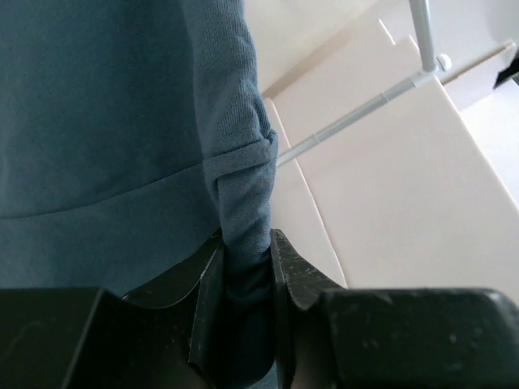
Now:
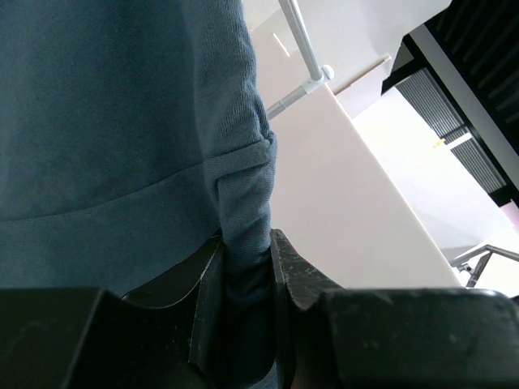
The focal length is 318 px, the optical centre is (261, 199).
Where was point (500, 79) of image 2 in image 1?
out of view
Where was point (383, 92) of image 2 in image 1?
[496, 85]
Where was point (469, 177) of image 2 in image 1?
out of view
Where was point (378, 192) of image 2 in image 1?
[488, 202]
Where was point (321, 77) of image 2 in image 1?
[435, 68]
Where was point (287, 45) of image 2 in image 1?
[393, 33]
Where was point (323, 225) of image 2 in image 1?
[415, 232]
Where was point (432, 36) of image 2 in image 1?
out of view
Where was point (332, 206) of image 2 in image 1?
[429, 212]
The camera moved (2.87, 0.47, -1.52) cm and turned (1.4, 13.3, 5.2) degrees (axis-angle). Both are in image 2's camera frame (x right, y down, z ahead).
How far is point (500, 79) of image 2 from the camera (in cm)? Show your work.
Match in image 1: out of view, so can't triangulate
Depth by eye ≈ 315.3 cm
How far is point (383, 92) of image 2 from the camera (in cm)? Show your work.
Match in image 1: (496, 85)
Lens distortion: small
Corrected for the turn = (496, 85) rotated by (-1.4, -13.3, -5.2) degrees = (387, 92)
Disparity in x = 387 − 383 = 4 px, too small to triangulate
Depth by eye ≈ 197.4 cm
